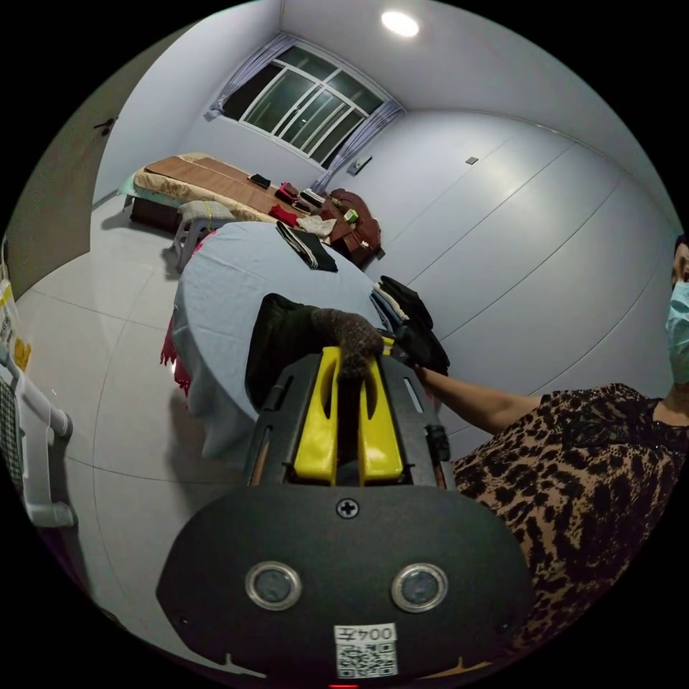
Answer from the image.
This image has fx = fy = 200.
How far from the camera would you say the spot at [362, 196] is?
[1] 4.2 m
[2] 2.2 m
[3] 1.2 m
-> 2
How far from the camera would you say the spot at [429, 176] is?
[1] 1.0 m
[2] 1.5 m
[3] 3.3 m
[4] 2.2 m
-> 2
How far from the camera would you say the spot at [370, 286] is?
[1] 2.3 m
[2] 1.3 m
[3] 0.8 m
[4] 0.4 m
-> 2
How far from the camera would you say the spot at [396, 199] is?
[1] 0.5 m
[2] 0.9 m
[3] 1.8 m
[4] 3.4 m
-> 3
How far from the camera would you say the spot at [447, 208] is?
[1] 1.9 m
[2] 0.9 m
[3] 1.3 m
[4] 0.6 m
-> 3
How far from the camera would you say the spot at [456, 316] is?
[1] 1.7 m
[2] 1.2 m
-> 2
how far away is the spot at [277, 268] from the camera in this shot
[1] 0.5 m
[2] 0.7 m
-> 2
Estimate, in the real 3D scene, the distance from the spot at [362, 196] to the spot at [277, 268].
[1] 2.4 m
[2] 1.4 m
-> 1
